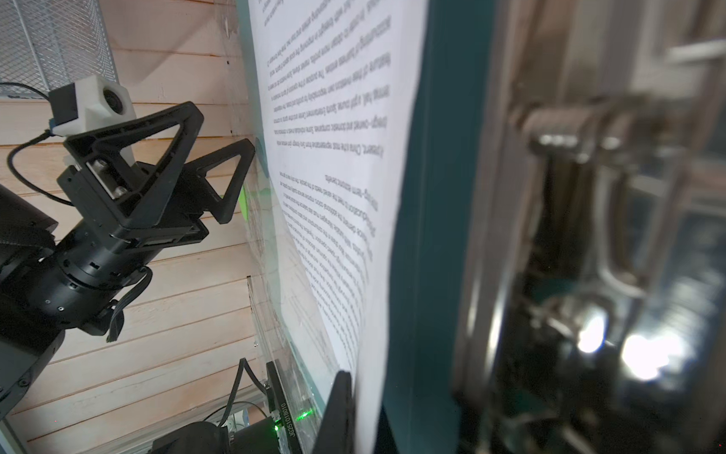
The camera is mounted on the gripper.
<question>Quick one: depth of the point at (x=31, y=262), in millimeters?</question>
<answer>206mm</answer>
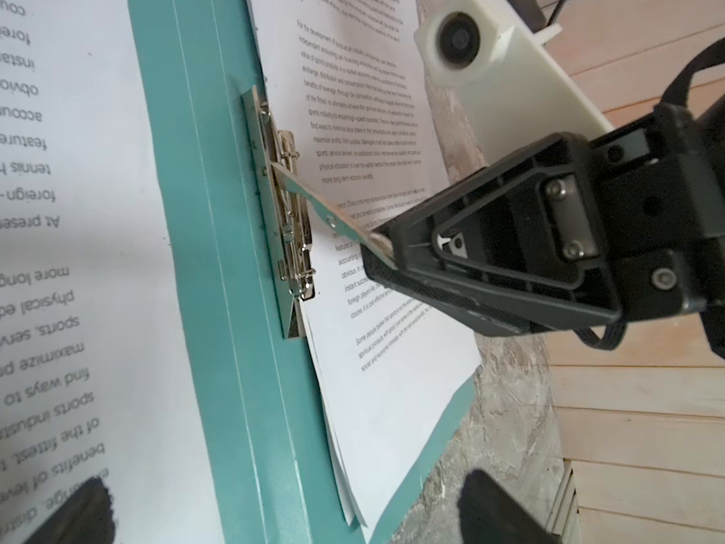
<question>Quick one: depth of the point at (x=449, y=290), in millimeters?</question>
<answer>152mm</answer>
